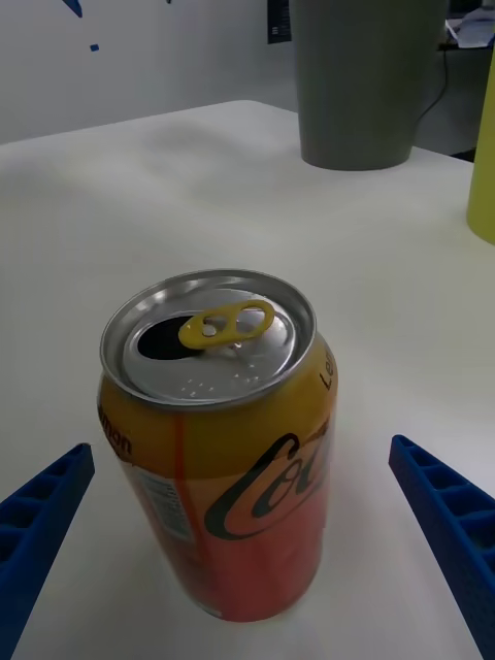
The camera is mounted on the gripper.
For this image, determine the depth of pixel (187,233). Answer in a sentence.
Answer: The distance from the camera to pixel (187,233) is 44.0 cm.
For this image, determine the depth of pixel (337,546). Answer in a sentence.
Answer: The distance from the camera to pixel (337,546) is 17.3 cm.
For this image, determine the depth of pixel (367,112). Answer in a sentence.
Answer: The distance from the camera to pixel (367,112) is 50.1 cm.
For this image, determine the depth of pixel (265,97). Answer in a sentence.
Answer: The distance from the camera to pixel (265,97) is 141.3 cm.
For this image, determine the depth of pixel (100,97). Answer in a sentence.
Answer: The distance from the camera to pixel (100,97) is 120.9 cm.
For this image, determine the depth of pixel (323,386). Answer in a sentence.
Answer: The distance from the camera to pixel (323,386) is 9.6 cm.
